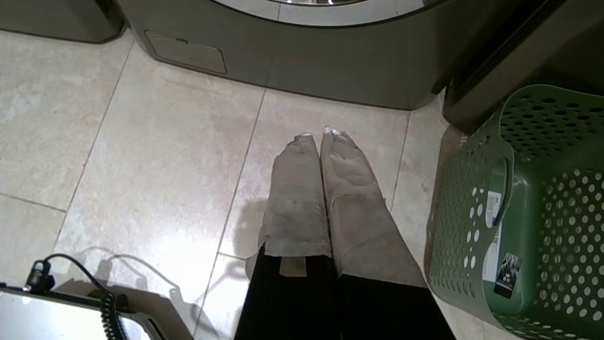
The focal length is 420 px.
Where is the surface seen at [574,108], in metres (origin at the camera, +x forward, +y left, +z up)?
(0.685, -0.431, 0.097)

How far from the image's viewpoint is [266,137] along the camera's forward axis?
93.9 centimetres

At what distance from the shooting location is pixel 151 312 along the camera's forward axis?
84.4cm

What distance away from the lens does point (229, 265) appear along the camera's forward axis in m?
0.872

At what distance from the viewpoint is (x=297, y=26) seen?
69.3 centimetres

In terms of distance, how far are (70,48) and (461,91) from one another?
2.901 ft

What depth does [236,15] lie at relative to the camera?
695 mm

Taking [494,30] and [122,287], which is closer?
[494,30]

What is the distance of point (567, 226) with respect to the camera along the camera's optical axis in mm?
832

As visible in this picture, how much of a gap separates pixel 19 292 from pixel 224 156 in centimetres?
45.2

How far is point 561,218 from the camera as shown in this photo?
848mm

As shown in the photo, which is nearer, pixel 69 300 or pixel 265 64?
pixel 69 300

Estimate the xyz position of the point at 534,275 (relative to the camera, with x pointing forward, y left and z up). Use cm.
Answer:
(88.1, -47.0, -21.3)

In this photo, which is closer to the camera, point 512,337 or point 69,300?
point 69,300

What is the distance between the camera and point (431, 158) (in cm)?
93.9

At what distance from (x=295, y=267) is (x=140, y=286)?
0.864 m

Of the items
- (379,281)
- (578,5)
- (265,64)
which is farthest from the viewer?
(265,64)

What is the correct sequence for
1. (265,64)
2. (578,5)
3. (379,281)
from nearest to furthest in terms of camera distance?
1. (379,281)
2. (578,5)
3. (265,64)

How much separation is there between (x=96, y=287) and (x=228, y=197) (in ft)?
1.047

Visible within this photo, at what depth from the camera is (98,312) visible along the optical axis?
61.2 centimetres

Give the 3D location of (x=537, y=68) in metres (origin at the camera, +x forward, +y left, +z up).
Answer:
(0.666, -0.363, 0.157)

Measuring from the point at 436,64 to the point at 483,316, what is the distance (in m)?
0.417

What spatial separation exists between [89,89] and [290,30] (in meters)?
0.533
